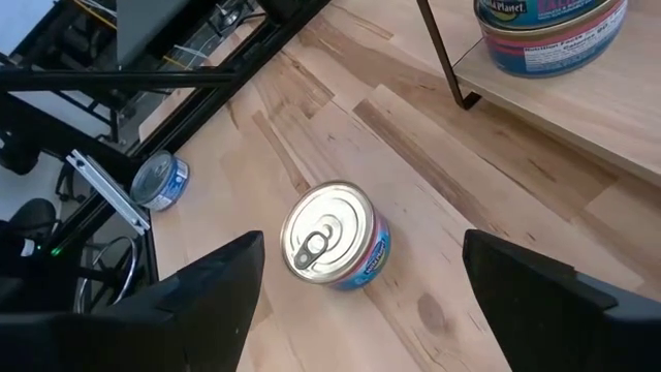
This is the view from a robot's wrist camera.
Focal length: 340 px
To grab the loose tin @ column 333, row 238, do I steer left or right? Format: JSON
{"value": "left"}

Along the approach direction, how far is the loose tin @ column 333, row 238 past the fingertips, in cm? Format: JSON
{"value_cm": 12.6}

